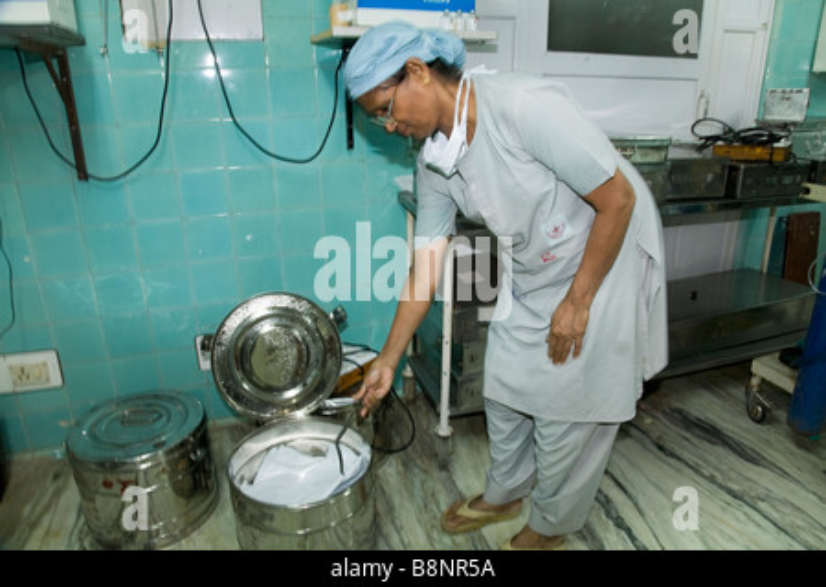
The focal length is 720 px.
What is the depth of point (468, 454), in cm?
209.4
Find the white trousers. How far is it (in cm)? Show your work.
Position in the image: (546, 466)
Endpoints: (485, 413), (593, 498)
Apparent size = sqrt((593 - 485)^2 + (498 - 413)^2) = 137 px
Physical size ≈ 31.6 cm
Distance = focal length * physical size / apparent size = 720 * 31.6 / 137 = 166.1 cm
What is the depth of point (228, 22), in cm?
187.1
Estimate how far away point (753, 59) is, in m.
2.49
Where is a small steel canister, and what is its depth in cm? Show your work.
Position in the image: (144, 470)
Endpoints: (138, 547), (149, 393)
Apparent size = sqrt((149 - 138)^2 + (547 - 393)^2) = 154 px
Physical size ≈ 37.3 cm
Distance = focal length * physical size / apparent size = 720 * 37.3 / 154 = 174.4 cm
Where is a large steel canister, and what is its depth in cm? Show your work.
Position in the image: (289, 400)
Endpoints: (263, 294), (314, 547)
Apparent size = sqrt((314 - 263)^2 + (547 - 294)^2) = 258 px
Physical size ≈ 67.7 cm
Distance = focal length * physical size / apparent size = 720 * 67.7 / 258 = 188.9 cm
